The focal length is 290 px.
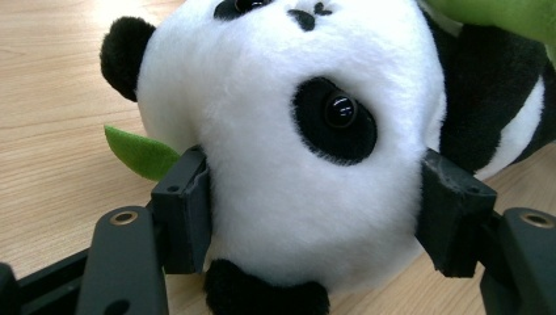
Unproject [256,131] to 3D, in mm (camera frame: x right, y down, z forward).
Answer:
(-7, -8, 85)

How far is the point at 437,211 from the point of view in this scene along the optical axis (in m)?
0.073

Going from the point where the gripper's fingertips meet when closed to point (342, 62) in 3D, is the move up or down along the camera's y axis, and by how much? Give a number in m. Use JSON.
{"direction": "up", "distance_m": 0.035}

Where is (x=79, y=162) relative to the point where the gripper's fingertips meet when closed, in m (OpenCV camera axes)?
(-0.113, -0.005, 0.033)

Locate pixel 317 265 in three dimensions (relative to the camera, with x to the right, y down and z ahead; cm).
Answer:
(1.1, 3.0, 7.9)

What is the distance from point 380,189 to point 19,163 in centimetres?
16.7

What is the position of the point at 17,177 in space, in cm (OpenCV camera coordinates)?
(-12.4, 1.0, 13.4)

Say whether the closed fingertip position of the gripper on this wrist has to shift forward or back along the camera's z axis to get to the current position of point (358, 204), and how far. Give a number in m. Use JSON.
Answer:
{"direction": "back", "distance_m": 0.028}

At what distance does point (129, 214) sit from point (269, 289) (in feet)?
0.144

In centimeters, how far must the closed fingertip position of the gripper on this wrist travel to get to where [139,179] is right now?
9.0

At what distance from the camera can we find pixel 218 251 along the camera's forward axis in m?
0.088

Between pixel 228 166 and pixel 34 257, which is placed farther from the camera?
pixel 34 257

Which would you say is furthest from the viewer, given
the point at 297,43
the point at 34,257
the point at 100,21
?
the point at 100,21

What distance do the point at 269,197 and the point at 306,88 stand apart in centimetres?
3.4

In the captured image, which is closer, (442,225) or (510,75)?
(442,225)

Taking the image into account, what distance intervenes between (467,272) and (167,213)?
3.01 inches

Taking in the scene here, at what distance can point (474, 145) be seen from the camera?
0.104 m

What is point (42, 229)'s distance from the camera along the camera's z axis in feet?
0.406

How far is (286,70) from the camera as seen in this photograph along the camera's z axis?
0.081 meters

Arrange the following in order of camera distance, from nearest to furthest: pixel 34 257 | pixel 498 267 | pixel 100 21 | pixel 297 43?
pixel 498 267 < pixel 297 43 < pixel 34 257 < pixel 100 21

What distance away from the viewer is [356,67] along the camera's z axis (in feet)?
0.269

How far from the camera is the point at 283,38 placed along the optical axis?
8.2cm

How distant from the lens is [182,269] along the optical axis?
7.5cm

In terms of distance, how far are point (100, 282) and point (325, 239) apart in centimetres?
5.9

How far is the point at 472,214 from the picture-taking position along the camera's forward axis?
0.065 m

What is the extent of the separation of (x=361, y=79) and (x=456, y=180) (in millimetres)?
37
